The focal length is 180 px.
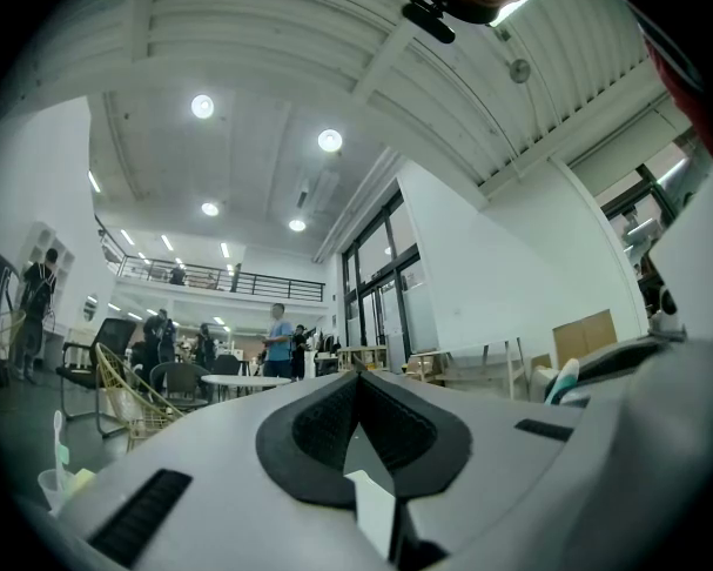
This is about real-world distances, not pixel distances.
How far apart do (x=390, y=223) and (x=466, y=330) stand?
10.264 ft

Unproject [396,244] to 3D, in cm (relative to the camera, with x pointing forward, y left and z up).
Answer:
(401.3, -92.9, 94.6)

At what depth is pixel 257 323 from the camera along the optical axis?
5876 mm

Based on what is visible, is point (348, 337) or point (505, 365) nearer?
point (505, 365)

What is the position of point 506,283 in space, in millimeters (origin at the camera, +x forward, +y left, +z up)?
(1680, -1726, 19)

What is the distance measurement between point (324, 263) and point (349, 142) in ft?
13.81

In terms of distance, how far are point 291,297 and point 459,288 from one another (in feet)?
16.47

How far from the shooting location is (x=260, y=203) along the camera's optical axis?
15.844 ft

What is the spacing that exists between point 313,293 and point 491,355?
17.919 ft

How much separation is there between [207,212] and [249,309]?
3.23 metres

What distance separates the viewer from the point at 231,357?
247.1cm

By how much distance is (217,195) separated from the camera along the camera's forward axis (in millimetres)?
4211

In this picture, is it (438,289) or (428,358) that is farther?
(438,289)

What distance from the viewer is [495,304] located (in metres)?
1.78

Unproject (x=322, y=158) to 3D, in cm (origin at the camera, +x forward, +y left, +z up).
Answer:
(376.8, 83.9, 313.5)

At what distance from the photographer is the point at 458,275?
225.0 centimetres

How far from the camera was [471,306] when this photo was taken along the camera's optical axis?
6.714ft

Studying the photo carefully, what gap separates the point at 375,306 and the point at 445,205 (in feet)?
9.09

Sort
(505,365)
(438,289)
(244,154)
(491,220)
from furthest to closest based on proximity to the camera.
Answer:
(244,154)
(438,289)
(491,220)
(505,365)

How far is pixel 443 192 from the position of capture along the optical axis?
2.50 metres

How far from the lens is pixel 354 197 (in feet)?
14.13

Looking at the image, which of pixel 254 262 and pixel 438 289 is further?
pixel 254 262

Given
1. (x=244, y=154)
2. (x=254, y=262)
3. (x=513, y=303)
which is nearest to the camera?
(x=513, y=303)
